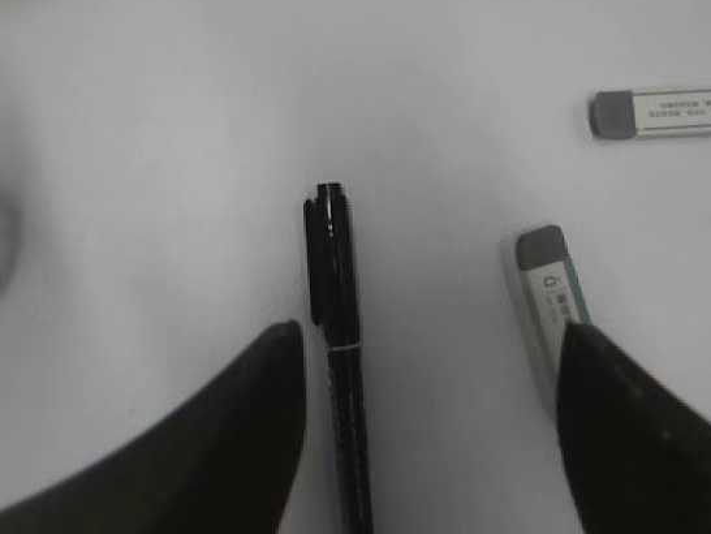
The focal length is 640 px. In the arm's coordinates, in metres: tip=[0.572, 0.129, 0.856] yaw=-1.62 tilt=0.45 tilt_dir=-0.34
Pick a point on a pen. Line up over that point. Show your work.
Pen: pixel (334, 302)
Spot straight below the gripper: (389, 325)
Error right in the picture ~ -0.017 m
Error up in the picture ~ 0.008 m
Picture right, in the arm's axes = (cos(yaw), sin(yaw)) = (cos(-1.62), sin(-1.62)) = (-0.049, -0.999)
Picture up, in the arm's axes = (-sin(yaw), cos(yaw)) = (0.999, -0.049)
Move = error right * picture right + error up * picture up = -0.017 * (-0.049, -0.999) + 0.008 * (0.999, -0.049) = (0.009, 0.017) m
Goal = tip + move = (0.572, 0.129) + (0.009, 0.017) = (0.581, 0.146) m
Distance to move = sqrt(0.009**2 + 0.017**2) = 0.019 m
Lined up already (within 0.02 m)? 0.019 < 0.02, so yes
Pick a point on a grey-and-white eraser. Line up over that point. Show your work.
Grey-and-white eraser: pixel (681, 111)
Spot straight below the gripper: (389, 325)
Error right in the picture ~ 0.095 m
Error up in the picture ~ 0.071 m
Picture right, in the arm's axes = (cos(yaw), sin(yaw)) = (cos(-1.62), sin(-1.62)) = (-0.049, -0.999)
Picture up, in the arm's axes = (-sin(yaw), cos(yaw)) = (0.999, -0.049)
Move = error right * picture right + error up * picture up = 0.095 * (-0.049, -0.999) + 0.071 * (0.999, -0.049) = (0.066, -0.098) m
Goal = tip + move = (0.572, 0.129) + (0.066, -0.098) = (0.638, 0.031) m
Distance to move = sqrt(0.066**2 + (-0.098)**2) = 0.118 m
Lined up already (within 0.02 m)? 0.118 >= 0.02, so no
